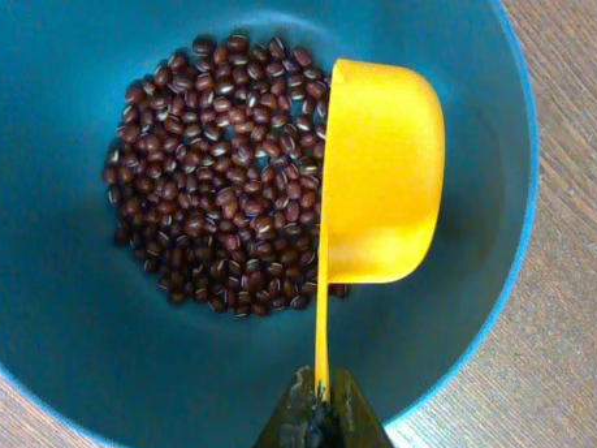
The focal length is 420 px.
* **fingertips to the yellow scoop at <386, 136> (centimeters):** 1 right, 5 up, 4 forward
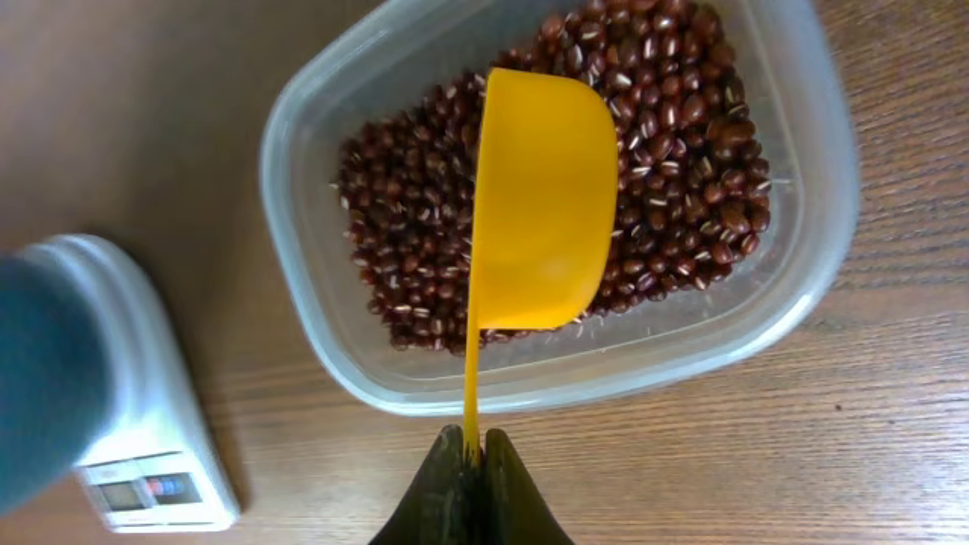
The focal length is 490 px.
* **fingertips to the yellow scoop at <547, 153> (centimeters):** 1 right, 5 up, 4 forward
